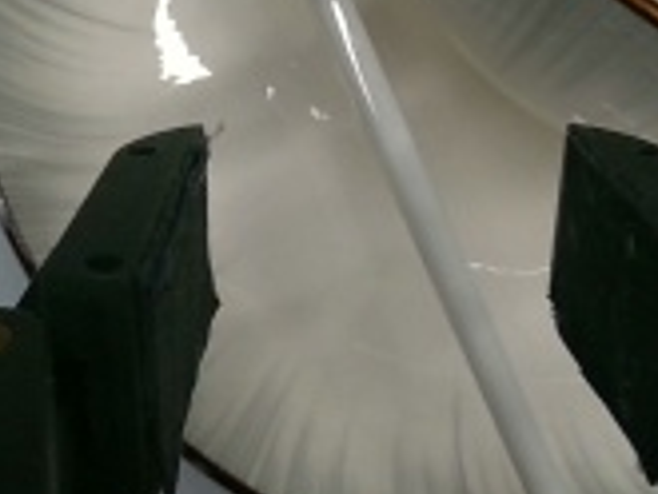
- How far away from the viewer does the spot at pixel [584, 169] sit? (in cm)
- about 9.5 cm
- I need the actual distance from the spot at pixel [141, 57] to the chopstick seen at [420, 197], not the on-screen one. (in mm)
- about 53 mm
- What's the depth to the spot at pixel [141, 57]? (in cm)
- about 14.6 cm
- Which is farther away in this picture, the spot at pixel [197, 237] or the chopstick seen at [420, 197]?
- the chopstick seen at [420, 197]
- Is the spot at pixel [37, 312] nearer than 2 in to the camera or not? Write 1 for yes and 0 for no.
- 0
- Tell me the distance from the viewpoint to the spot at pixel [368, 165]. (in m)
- about 0.152 m
